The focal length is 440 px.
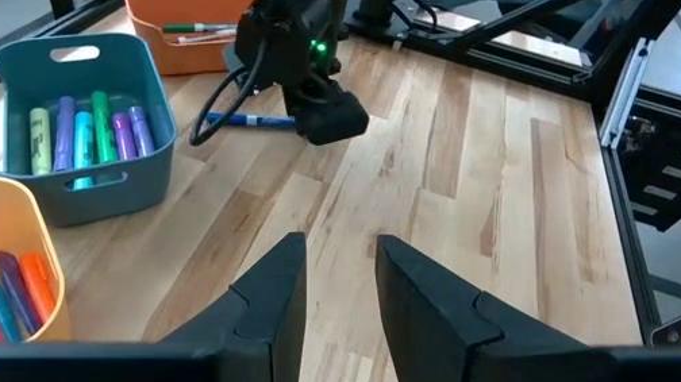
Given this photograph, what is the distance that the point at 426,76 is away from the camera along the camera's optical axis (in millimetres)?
664

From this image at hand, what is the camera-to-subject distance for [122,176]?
1.242 feet

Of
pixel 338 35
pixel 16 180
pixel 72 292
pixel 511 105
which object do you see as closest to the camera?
pixel 16 180

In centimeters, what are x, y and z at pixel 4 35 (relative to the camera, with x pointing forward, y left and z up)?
(197.1, 162.9, 75.5)

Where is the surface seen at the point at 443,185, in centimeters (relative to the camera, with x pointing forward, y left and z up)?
(50.6, -11.6, 0.6)

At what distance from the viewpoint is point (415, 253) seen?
0.314 feet

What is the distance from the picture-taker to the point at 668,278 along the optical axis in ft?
5.49

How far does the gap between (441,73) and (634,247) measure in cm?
34.4

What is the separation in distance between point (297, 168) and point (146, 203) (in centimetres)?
16.2

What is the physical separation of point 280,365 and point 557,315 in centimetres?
41.9

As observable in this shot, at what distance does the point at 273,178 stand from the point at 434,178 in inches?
7.29

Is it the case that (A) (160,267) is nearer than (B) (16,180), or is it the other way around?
(B) (16,180)

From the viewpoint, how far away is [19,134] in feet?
1.29

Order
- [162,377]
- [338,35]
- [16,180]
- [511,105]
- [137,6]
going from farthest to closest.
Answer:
[511,105]
[137,6]
[338,35]
[16,180]
[162,377]

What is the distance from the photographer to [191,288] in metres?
0.36

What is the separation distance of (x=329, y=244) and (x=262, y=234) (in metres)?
0.06

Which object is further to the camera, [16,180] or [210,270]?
[210,270]

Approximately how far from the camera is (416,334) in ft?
0.27

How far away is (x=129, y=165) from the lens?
33.9 centimetres

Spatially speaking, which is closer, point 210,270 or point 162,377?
point 162,377

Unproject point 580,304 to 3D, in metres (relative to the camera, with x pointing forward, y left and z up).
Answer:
(0.431, -0.225, -0.107)

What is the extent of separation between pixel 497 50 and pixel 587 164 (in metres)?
0.24

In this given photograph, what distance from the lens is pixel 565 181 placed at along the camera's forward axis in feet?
1.82
